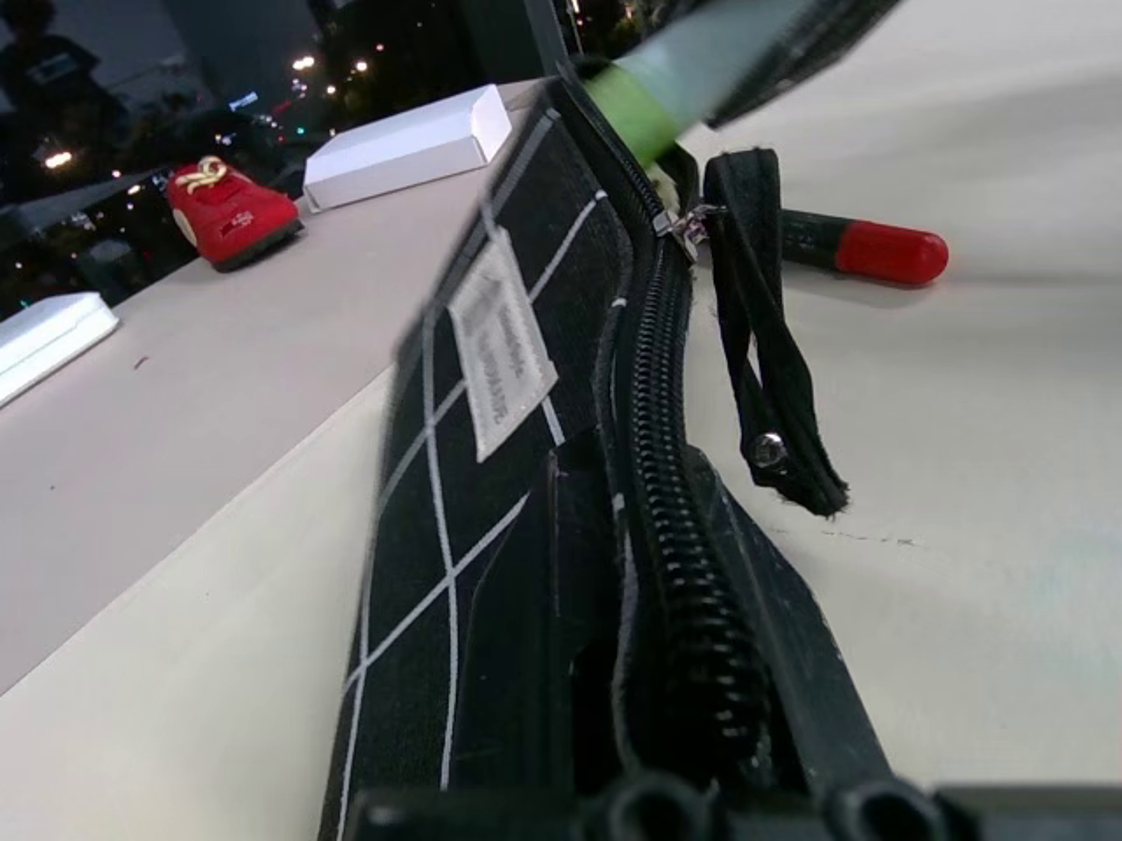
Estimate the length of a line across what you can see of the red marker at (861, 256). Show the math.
Actual span: about 1.9 cm
Edge pixels: (858, 277), (868, 222)
Span in the image = sqrt((868 - 858)^2 + (277 - 222)^2) = 56 px
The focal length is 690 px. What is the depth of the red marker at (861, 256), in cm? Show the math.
Depth = focal length * actual span / span in the image = 690 * 1.9 / 56 = 23.4 cm
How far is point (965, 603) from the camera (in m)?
0.132
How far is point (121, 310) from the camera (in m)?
0.561
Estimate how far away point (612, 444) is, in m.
0.083
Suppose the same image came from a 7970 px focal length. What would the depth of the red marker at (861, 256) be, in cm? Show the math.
Depth = focal length * actual span / span in the image = 7970 * 1.9 / 56 = 270.4 cm
